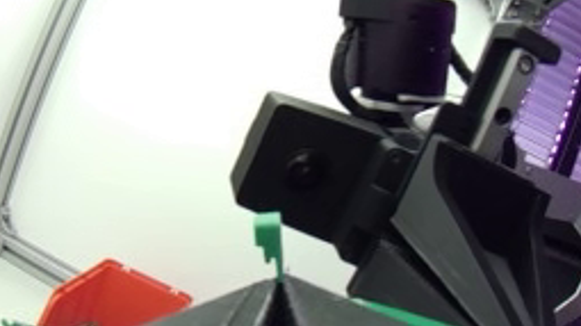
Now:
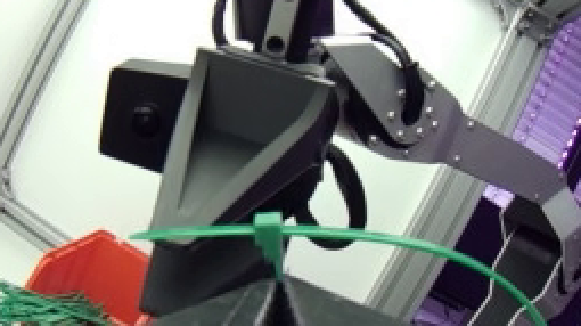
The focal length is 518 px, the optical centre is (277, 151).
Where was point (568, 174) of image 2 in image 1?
[563, 156]
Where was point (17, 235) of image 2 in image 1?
[23, 273]
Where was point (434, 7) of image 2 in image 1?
hidden
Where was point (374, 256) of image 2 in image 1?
hidden
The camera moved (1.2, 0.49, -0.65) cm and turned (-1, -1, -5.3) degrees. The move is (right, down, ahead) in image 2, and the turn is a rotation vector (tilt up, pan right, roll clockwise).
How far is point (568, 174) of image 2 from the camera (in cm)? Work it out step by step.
Match in image 1: (563, 156)
Lens distortion: too large to triangulate
Estimated depth ≈ 229.7 cm
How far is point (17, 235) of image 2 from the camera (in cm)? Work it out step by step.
Match in image 1: (23, 273)
Lens distortion: too large to triangulate
Estimated depth ≈ 83.0 cm
